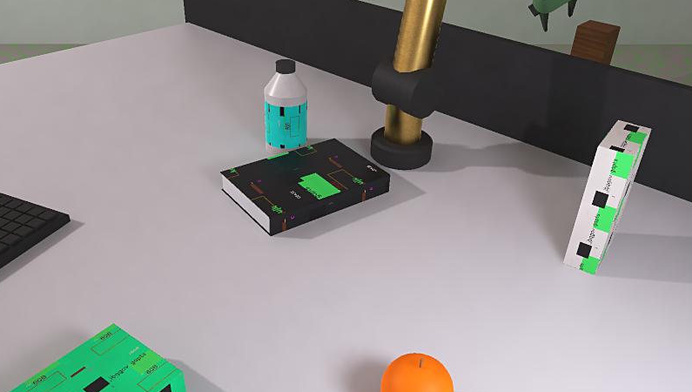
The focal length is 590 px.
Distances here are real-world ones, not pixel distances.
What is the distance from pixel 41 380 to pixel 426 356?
1.102ft

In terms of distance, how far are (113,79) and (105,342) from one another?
2.568 feet

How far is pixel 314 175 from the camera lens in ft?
2.767

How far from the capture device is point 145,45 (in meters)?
1.377

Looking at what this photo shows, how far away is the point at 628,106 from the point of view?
890 mm

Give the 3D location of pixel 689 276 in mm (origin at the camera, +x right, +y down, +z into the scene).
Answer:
(425, 99, 732)

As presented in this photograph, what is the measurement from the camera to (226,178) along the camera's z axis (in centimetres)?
82.7

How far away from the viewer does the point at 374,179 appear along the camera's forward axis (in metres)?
0.842

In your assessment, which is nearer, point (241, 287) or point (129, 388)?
point (129, 388)

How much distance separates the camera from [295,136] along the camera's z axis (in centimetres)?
93.4

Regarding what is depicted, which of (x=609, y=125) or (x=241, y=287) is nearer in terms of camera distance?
(x=241, y=287)

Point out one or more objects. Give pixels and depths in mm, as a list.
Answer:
- bottle [285,110]: 905 mm
- box [606,195]: 674 mm
- book [304,185]: 820 mm

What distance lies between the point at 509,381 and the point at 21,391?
1.451 ft

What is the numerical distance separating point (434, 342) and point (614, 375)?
7.08 inches

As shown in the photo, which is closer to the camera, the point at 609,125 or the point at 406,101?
the point at 406,101

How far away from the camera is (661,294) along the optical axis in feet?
2.302

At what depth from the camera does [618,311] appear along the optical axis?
2.207 feet

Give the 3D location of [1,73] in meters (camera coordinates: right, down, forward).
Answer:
(-0.698, -0.248, 1.195)
